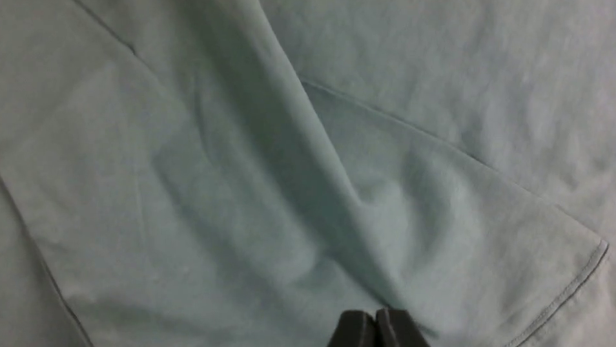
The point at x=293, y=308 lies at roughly 259 millimeters from the camera.
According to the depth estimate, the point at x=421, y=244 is 269 millimeters from the camera.
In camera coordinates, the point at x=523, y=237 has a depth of 275 millimeters.
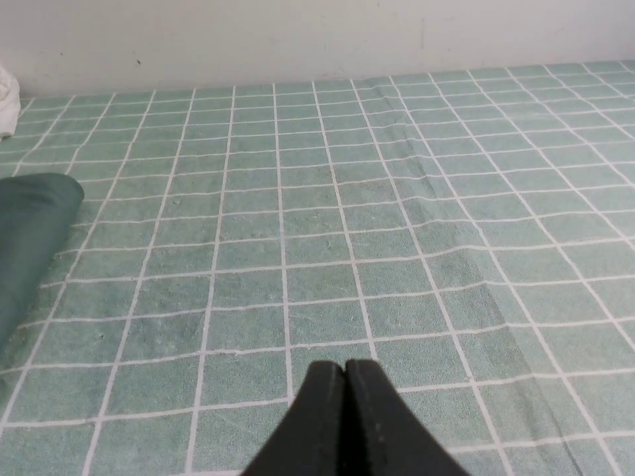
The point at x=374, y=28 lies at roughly 729 millimeters from the camera.
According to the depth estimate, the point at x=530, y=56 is 767 millimeters from the camera.
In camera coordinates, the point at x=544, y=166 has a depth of 530 millimeters.
